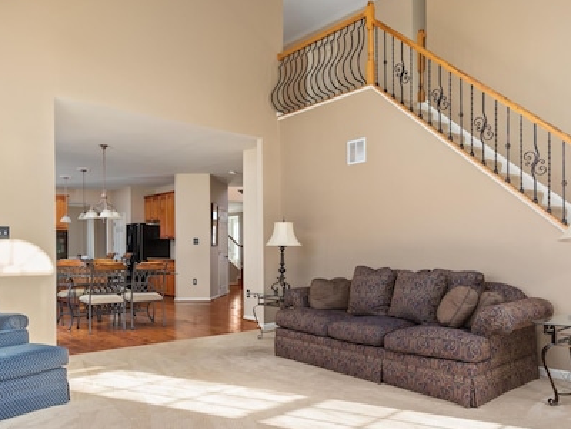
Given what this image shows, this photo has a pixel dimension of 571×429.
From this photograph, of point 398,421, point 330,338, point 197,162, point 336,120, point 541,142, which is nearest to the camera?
point 398,421

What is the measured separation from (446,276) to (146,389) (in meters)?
2.75

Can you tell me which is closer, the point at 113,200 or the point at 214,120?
the point at 214,120

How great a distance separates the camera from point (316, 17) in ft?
30.0

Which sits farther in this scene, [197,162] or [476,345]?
[197,162]

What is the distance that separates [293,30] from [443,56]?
4058 mm

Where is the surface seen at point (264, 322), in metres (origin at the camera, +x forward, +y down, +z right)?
(6.67, 1.52, -0.29)

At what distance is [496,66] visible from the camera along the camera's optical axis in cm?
574

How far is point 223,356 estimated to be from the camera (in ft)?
16.3

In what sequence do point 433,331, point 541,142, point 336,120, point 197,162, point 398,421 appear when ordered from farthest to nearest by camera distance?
point 197,162 > point 336,120 > point 541,142 > point 433,331 > point 398,421

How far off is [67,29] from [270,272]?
3755mm

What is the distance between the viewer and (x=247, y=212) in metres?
7.54

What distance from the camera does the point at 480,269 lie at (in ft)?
15.0

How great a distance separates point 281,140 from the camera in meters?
7.08

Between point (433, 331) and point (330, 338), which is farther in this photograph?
point (330, 338)

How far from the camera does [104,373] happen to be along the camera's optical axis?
4.32 metres

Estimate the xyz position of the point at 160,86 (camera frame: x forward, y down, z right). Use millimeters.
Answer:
(5934, -1493, -1474)

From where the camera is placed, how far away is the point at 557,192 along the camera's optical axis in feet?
16.2

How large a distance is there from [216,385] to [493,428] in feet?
7.04

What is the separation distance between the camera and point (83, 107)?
5.48m

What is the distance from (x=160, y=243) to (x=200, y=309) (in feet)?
10.8

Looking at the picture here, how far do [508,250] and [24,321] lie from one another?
4.21 meters

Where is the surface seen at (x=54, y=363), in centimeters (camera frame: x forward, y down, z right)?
(341, 107, -164)
